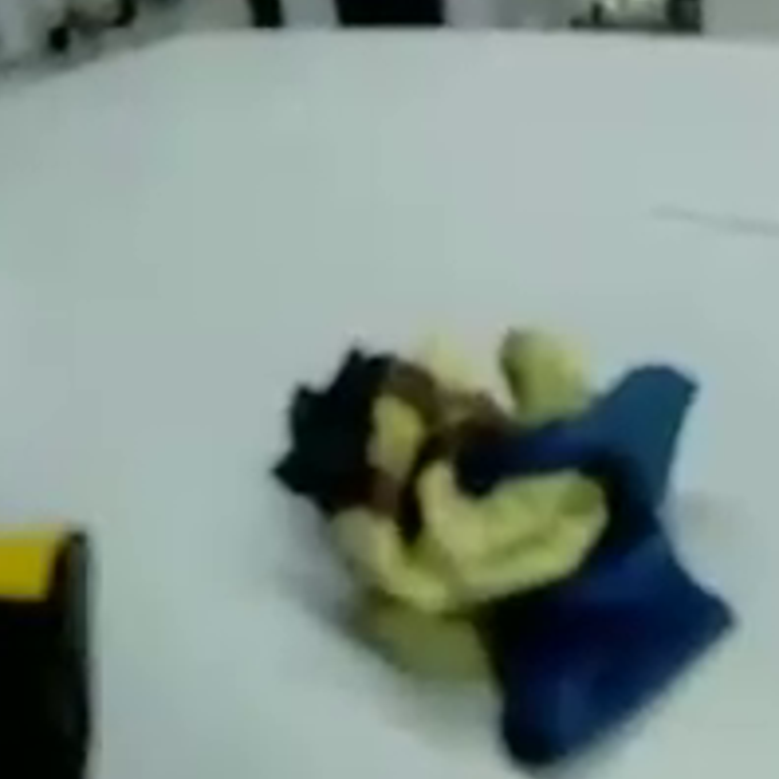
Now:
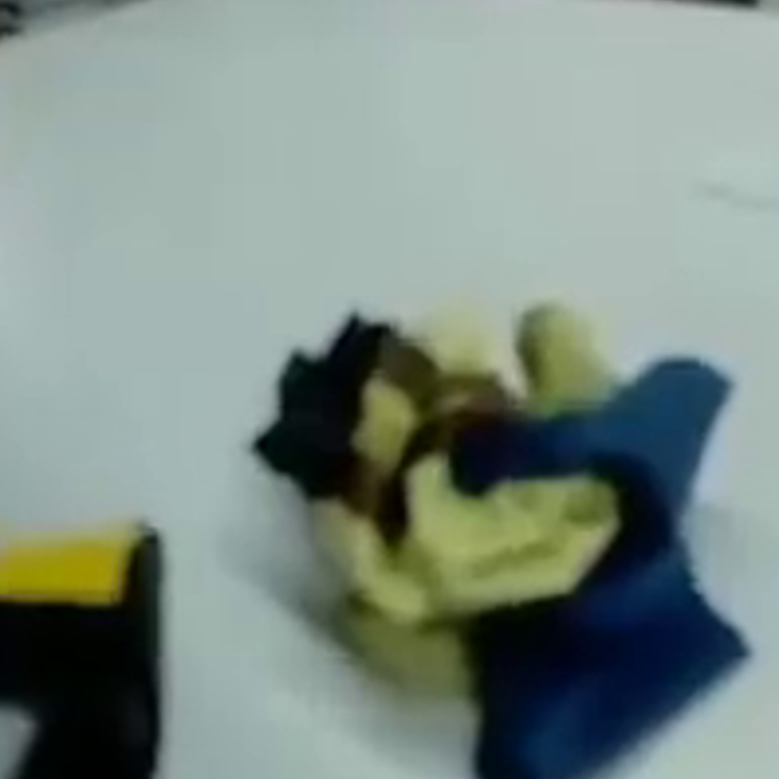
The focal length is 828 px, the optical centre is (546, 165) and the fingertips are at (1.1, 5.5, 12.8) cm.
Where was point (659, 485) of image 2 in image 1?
[639, 479]
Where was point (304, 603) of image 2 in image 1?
[322, 605]
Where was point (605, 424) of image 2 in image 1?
[588, 428]
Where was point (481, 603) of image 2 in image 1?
[493, 591]
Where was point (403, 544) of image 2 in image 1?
[419, 544]
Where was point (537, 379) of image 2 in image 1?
[521, 395]
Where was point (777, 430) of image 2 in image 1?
[747, 426]
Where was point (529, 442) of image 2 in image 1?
[522, 448]
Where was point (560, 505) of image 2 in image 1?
[554, 501]
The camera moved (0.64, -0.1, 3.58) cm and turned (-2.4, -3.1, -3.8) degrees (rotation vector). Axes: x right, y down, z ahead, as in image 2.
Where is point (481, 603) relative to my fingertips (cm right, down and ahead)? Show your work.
Same point in image 1: (493, 591)
Lens distortion: large, but it has little effect on this depth
With the camera's turn undone = (493, 591) rotated by (2.4, 3.1, 3.8) degrees = (512, 544)
Shift in y = 544 − 603 = -59 px
Pixels from centre = 544 − 165 = 379 px
Depth = (focal length × move down − pixels from centre × move ahead) / shift = (828 × (-0.1) − 379 × 3.58) / (-59) = (-82.8 − 1356.82) / (-59) = -1439.62 / (-59) = 24.4 cm
Right of the camera ≈ -2.1 cm
Down from the camera ≈ 14.4 cm
From the fingertips = (right, down, depth) − fingertips = (-2.1, 14.4, 24.4) − (1.1, 5.5, 12.8) = (-3.2, 8.9, 11.6) cm
Between the fingers? no
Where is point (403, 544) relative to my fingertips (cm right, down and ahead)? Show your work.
Same point in image 1: (419, 544)
Lens distortion: large, but it has little effect on this depth
With the camera's turn undone = (419, 544) rotated by (2.4, 3.1, 3.8) degrees = (443, 493)
Shift in y = 493 − 544 = -51 px
Pixels from centre = 493 − 165 = 328 px
Depth = (focal length × move down − pixels from centre × move ahead) / shift = (828 × (-0.1) − 328 × 3.58) / (-51) = (-82.8 − 1174.24) / (-51) = -1257.04 / (-51) = 24.6 cm
Right of the camera ≈ -4.6 cm
Down from the camera ≈ 12.4 cm
From the fingertips = (right, down, depth) − fingertips = (-4.6, 12.4, 24.6) − (1.1, 5.5, 12.8) = (-5.7, 6.9, 11.8) cm
Between the fingers? no
